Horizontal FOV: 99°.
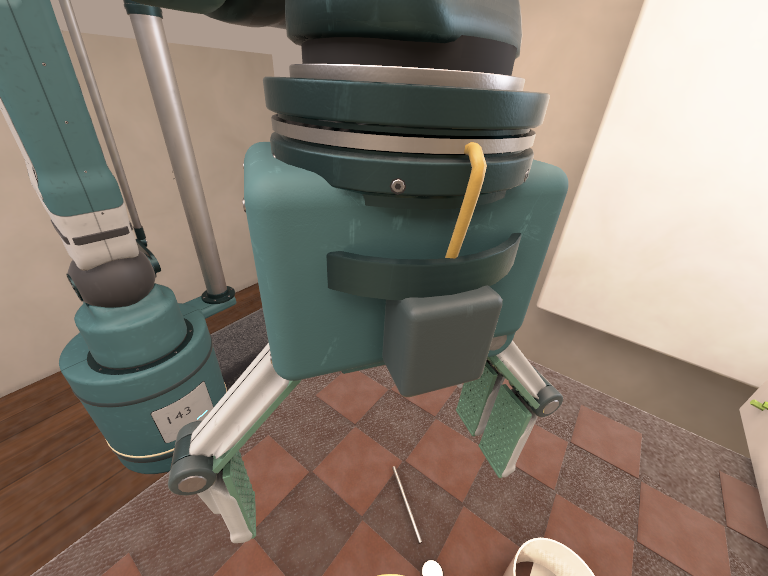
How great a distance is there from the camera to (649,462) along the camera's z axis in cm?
79.1

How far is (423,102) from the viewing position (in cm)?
7.3

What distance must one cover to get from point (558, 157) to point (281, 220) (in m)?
1.78

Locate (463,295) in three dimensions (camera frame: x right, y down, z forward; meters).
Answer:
(0.024, 0.002, 0.098)

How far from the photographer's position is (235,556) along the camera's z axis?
1.954 ft

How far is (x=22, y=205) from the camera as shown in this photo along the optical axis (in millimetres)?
1518

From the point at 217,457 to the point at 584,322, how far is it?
169.9 cm

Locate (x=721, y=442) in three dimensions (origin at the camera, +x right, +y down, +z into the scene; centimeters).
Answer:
(164.7, 75.4, 159.9)

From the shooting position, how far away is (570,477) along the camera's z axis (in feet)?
2.46

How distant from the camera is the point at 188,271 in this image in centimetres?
225.1

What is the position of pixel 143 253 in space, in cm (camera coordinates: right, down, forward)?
(-51.1, -7.3, 69.7)

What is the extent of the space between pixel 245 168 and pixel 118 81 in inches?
87.65

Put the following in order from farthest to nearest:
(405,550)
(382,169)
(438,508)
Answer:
(438,508) → (405,550) → (382,169)

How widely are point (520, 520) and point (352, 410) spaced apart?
17.39 inches

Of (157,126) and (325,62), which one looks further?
(157,126)

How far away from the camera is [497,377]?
0.767 feet

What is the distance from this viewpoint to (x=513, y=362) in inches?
6.76

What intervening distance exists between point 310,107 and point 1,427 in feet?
7.97

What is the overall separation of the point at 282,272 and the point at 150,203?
7.641ft

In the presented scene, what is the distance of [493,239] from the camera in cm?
11.3

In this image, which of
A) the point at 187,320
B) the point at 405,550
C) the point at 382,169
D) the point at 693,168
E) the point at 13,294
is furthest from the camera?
the point at 13,294

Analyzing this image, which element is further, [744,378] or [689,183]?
[744,378]

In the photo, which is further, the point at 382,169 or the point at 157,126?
the point at 157,126
